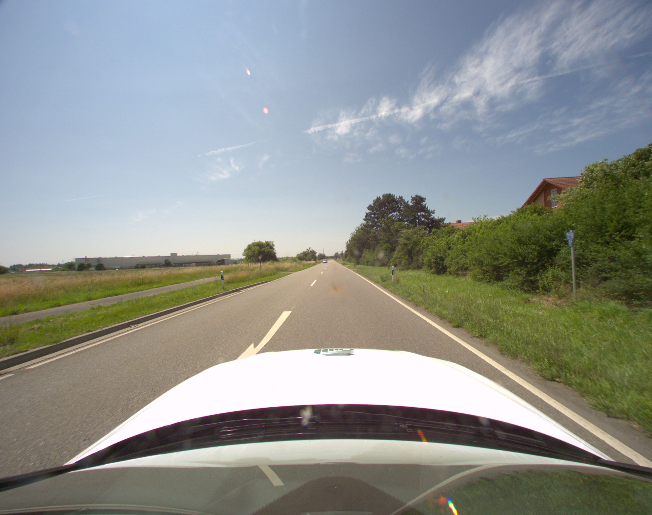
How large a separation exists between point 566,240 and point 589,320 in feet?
15.4

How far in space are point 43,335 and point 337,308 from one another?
676cm

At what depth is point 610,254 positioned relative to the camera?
588cm

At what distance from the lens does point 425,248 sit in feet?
69.4

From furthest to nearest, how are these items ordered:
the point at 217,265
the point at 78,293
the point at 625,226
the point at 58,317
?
the point at 217,265 → the point at 78,293 → the point at 58,317 → the point at 625,226

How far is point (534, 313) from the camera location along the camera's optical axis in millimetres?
5602

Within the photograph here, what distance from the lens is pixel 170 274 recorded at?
23.3 m

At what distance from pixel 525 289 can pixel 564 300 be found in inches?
83.0

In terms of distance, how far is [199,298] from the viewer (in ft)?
34.0

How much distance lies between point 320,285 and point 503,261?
28.3 feet

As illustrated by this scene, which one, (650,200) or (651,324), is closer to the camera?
(651,324)

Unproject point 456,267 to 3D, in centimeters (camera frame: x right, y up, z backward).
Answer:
(806, -71, -1558)

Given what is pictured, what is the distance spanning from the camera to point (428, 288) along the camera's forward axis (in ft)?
37.1

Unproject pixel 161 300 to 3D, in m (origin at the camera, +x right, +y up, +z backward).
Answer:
(-6.61, -1.72, -9.52)

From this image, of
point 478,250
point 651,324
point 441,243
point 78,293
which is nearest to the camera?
point 651,324

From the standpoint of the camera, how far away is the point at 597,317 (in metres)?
5.30

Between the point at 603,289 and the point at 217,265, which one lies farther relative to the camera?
the point at 217,265

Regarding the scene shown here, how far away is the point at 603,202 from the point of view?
7.70m

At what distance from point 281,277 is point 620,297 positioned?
20254mm

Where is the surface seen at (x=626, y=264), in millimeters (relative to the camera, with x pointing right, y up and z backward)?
(6852, -197, -5645)

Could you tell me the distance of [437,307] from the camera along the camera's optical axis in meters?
6.62

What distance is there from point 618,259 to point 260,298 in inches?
418

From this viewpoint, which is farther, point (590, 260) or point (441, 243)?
point (441, 243)
